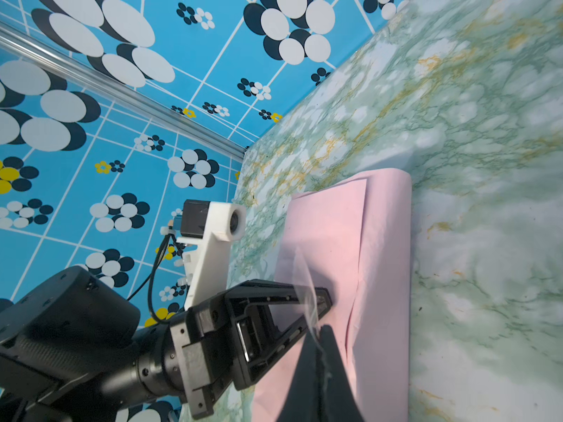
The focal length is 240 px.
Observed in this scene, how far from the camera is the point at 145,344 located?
21.3cm

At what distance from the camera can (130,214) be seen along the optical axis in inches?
27.69

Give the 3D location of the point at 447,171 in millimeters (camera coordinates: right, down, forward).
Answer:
(164, -37, 209)

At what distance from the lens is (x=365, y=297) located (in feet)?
0.541

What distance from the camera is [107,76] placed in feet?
2.284

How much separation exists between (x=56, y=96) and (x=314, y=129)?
655mm

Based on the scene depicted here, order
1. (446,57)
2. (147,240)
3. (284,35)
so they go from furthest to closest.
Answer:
(147,240), (284,35), (446,57)

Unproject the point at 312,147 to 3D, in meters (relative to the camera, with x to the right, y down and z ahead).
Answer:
(0.064, -0.114, 0.443)

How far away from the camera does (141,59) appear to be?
619mm

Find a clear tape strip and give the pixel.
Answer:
(307, 292)

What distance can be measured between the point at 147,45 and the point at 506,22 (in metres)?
0.666

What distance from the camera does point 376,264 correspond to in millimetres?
171

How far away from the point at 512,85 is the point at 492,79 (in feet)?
0.069

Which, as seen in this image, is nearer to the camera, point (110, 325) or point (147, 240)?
point (110, 325)

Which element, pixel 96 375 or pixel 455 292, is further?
pixel 96 375

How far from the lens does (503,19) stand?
19.8cm

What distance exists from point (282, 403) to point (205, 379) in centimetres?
12.6

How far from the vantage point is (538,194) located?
14.5 cm
